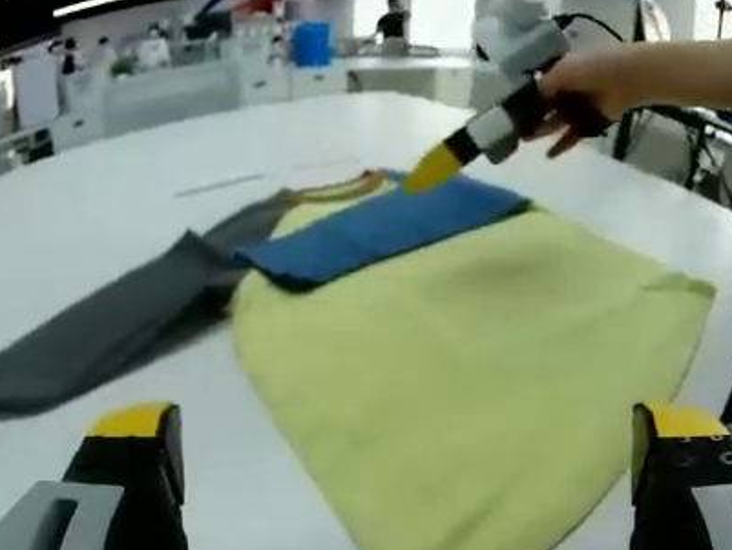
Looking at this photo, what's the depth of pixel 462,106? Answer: 303.0 centimeters
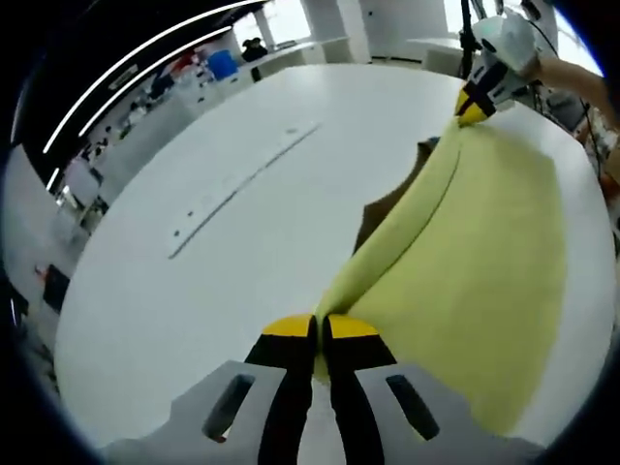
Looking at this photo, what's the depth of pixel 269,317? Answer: 14.5 centimeters
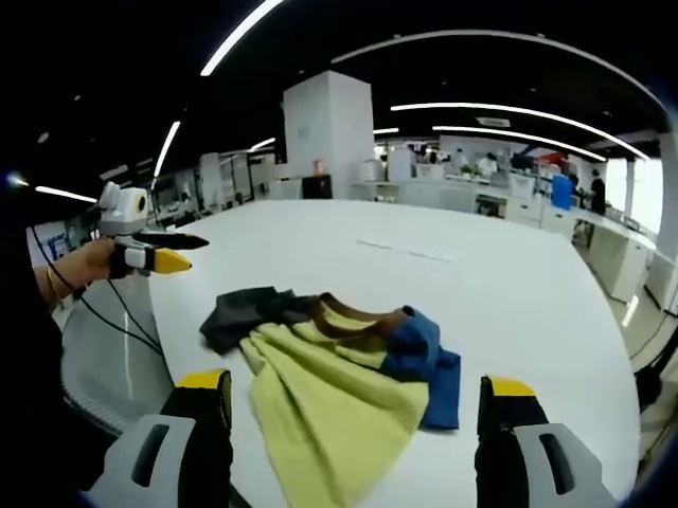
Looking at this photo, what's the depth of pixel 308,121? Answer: 279.5 centimeters
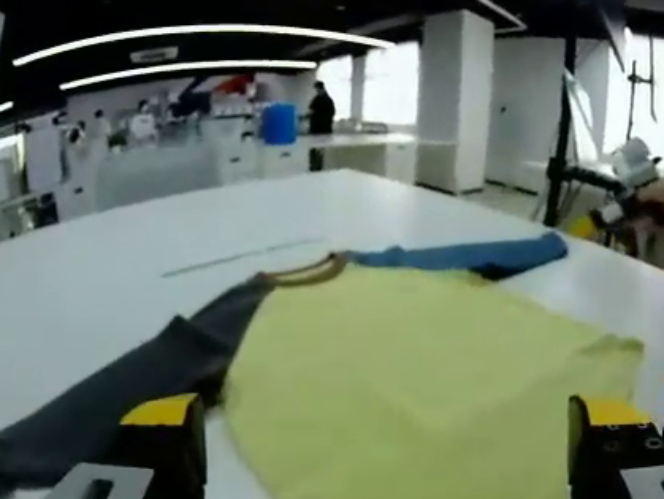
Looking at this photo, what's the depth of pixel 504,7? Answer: 311.5 centimeters
